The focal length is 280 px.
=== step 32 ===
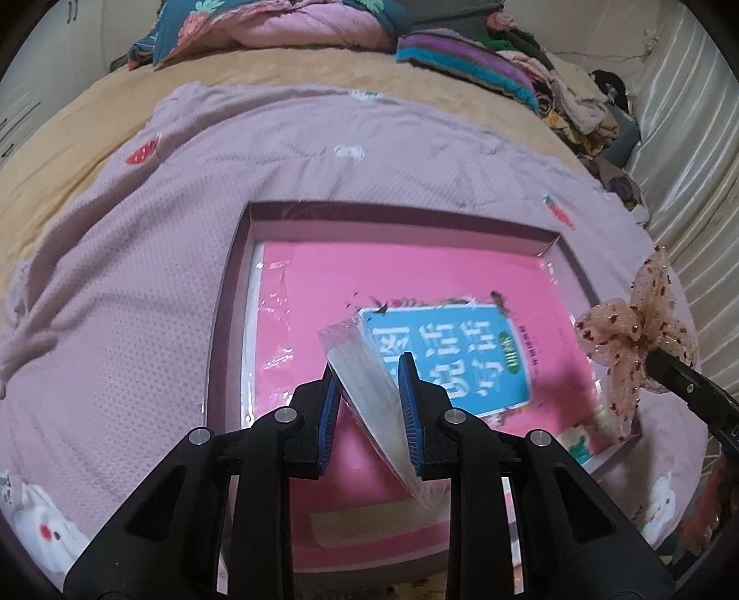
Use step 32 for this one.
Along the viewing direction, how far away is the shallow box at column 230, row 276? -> approximately 15 centimeters
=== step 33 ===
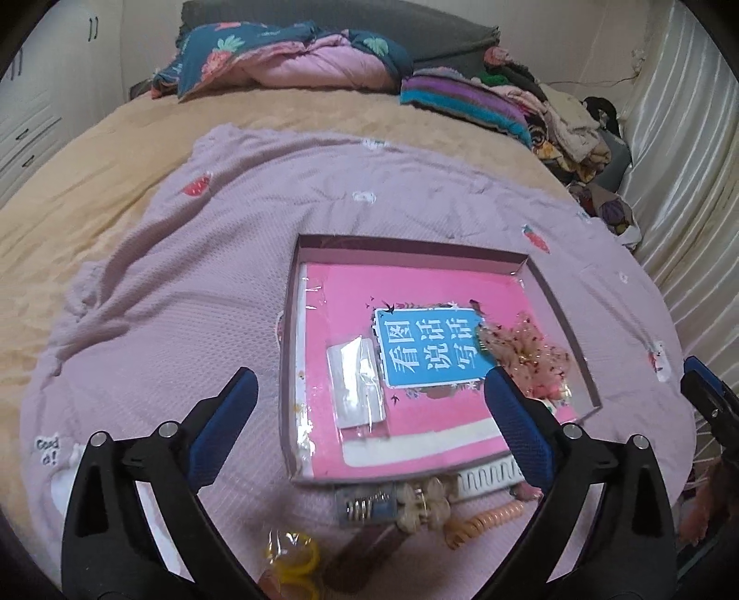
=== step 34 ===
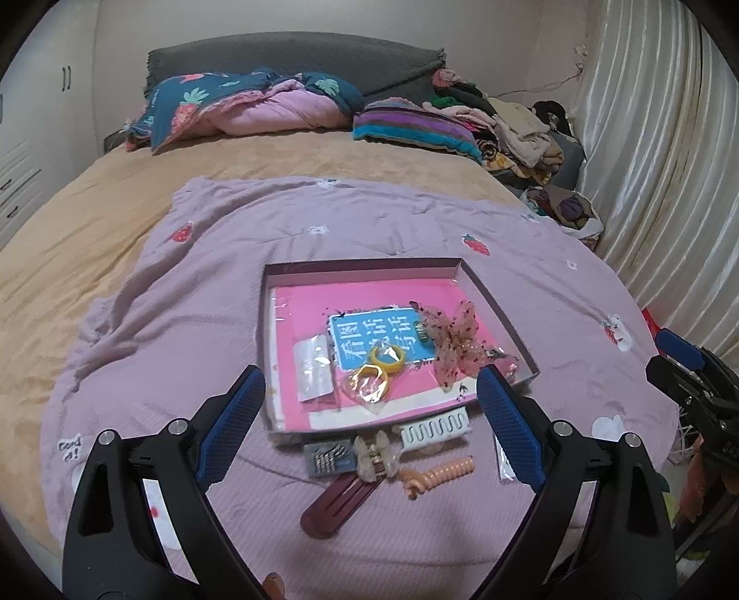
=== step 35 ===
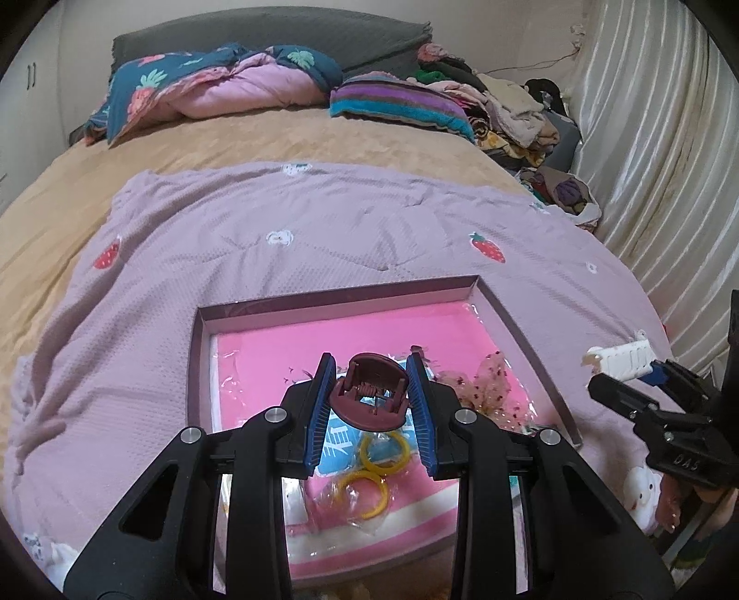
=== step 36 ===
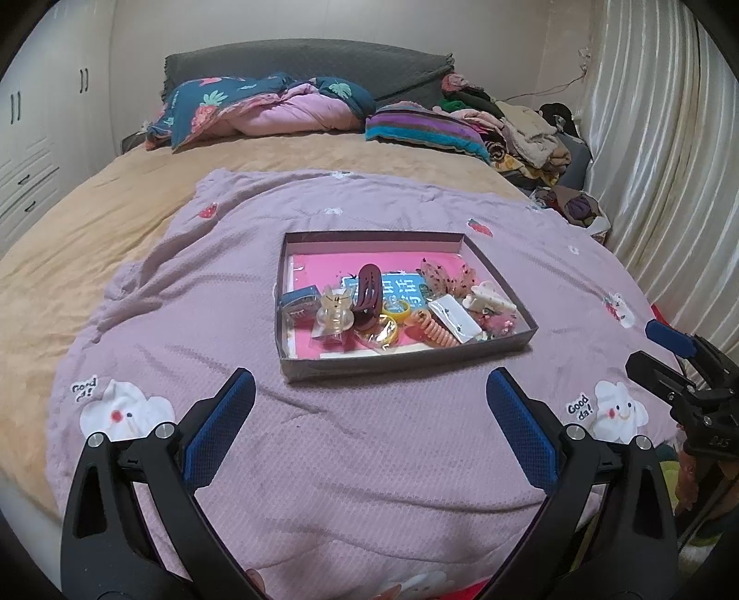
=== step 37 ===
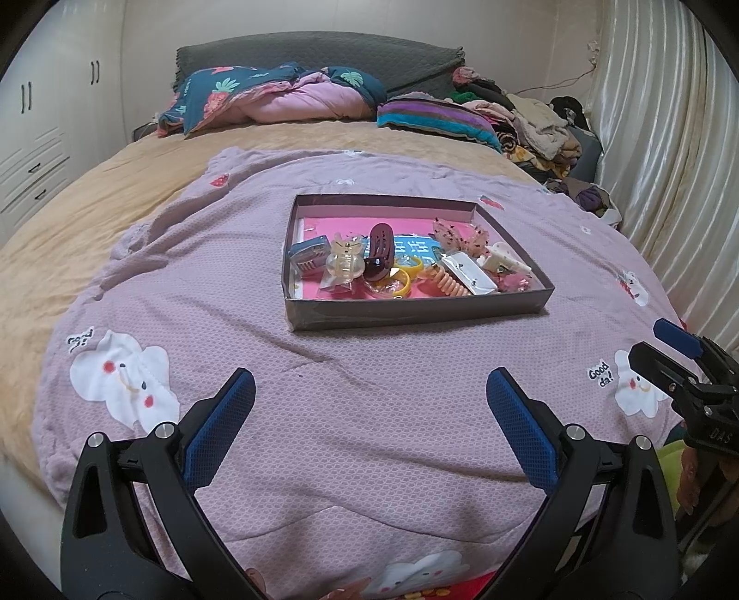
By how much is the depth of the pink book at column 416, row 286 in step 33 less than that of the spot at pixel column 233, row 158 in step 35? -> 23 centimeters
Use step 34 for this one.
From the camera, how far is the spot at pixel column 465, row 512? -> approximately 20 centimeters
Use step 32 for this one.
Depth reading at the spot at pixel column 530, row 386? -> approximately 18 centimeters
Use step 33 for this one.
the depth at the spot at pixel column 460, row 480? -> approximately 16 centimeters
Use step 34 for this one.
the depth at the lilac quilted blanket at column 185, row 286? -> approximately 33 centimeters
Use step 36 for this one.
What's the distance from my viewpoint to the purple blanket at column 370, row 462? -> approximately 22 centimeters
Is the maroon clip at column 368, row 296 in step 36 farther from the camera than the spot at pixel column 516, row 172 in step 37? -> no
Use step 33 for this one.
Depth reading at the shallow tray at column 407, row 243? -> approximately 31 centimeters
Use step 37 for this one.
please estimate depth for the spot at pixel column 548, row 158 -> approximately 143 centimeters
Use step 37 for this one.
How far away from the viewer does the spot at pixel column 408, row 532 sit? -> approximately 14 centimeters
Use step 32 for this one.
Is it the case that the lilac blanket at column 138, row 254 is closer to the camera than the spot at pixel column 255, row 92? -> yes
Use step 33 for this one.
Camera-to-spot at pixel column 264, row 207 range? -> approximately 33 centimeters
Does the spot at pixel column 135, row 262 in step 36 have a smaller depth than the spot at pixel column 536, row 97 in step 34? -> yes
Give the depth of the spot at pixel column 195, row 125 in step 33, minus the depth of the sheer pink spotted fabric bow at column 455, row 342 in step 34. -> 24 centimeters
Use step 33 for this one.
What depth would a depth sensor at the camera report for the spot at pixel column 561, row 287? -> approximately 37 centimeters
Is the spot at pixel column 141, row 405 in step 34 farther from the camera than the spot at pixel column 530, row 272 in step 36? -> no
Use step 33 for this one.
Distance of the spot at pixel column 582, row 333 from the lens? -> approximately 32 centimeters
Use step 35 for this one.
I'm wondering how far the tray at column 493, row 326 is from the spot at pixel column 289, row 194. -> approximately 35 centimeters
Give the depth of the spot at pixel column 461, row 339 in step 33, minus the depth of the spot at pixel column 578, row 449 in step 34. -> 22 centimeters
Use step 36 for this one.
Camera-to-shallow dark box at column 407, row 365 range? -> approximately 28 centimeters
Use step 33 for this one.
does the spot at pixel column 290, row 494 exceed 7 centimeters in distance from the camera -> yes
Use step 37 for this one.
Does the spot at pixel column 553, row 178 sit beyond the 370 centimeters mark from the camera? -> no
